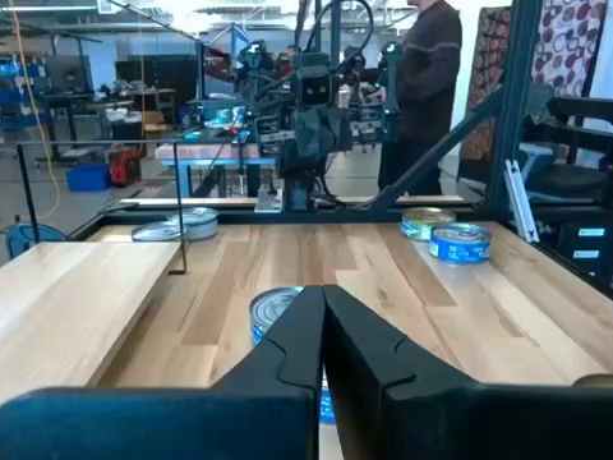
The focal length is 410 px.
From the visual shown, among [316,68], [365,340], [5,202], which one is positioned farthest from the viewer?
[5,202]

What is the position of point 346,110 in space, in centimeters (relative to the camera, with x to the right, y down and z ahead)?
(5.3, -16.1, 56.2)

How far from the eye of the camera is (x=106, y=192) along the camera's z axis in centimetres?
414.5

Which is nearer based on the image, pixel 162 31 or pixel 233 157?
pixel 233 157

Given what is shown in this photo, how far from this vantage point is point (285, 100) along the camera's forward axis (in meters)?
0.567

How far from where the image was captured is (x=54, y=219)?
10.937ft

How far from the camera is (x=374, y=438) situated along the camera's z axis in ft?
0.212

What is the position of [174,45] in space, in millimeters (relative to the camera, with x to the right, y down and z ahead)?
(-1333, -1858, 4109)

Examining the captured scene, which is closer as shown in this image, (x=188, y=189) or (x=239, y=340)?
(x=239, y=340)

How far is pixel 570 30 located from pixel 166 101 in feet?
11.279

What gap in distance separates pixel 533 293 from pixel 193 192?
172.4 centimetres

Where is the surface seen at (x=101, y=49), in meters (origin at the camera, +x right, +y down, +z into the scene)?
(-2.067, -1.821, 4.068)

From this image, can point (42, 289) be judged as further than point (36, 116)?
No

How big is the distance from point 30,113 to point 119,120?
3.051 feet

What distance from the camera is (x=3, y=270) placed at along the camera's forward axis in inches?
18.65

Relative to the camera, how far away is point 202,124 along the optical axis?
2.264 meters

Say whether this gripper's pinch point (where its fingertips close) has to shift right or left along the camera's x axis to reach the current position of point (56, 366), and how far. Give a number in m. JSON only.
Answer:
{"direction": "left", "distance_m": 0.199}

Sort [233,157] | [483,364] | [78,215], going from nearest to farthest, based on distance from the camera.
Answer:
[483,364], [233,157], [78,215]

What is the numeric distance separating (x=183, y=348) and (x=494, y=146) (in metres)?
0.626

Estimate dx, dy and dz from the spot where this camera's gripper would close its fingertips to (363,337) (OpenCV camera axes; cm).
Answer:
(0.5, -0.1, -3.4)

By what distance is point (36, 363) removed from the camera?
312 mm

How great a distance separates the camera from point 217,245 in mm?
663

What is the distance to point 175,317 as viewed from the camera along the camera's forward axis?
45.8 cm

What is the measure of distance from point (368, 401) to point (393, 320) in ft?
1.326

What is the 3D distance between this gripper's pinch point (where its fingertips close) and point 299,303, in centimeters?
1.9

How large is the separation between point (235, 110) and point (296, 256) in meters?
1.723

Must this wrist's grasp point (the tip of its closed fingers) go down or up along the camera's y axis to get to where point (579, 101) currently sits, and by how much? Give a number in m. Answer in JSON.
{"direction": "up", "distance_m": 0.273}
